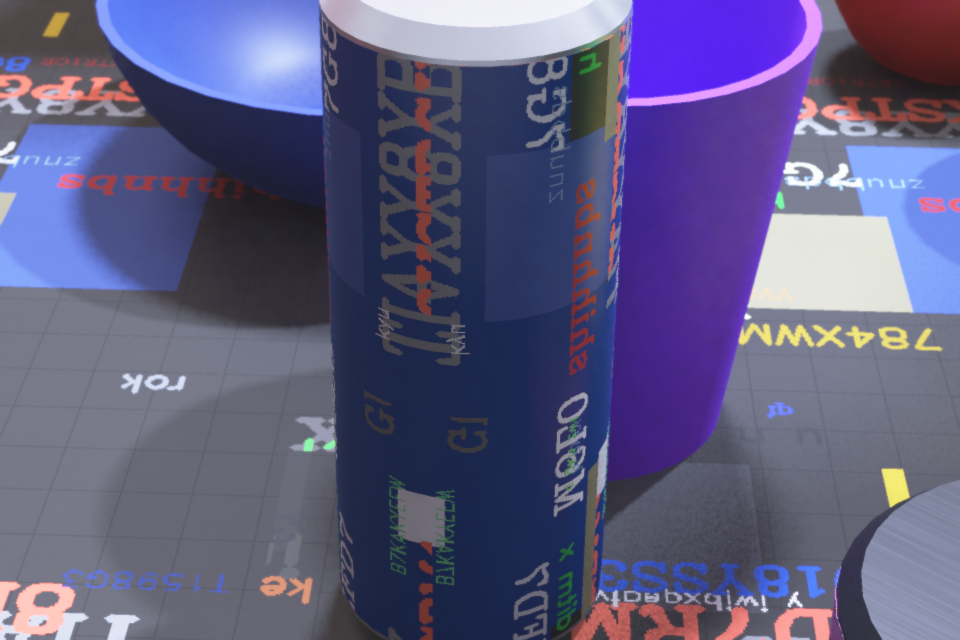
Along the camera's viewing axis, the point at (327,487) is 429 mm out.
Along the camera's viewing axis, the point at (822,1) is 660 mm out.
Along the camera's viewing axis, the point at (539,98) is 315 mm out.
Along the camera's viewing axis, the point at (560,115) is 319 mm out.
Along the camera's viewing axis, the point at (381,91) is 317 mm out.
